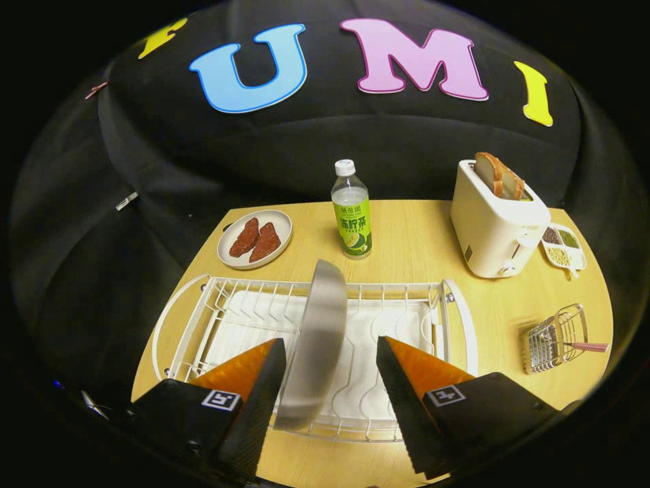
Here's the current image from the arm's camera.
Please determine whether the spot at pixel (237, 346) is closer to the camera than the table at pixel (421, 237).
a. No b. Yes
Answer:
b
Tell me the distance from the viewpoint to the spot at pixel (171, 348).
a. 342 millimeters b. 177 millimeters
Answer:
a
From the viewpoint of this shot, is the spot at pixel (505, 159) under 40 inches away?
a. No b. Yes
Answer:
b
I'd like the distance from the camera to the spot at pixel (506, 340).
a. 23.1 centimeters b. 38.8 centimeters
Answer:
a
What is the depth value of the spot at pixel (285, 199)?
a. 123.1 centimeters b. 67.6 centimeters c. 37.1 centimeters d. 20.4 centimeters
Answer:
b
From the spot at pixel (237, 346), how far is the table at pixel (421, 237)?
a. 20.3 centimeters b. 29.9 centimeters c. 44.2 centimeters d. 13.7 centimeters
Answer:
c
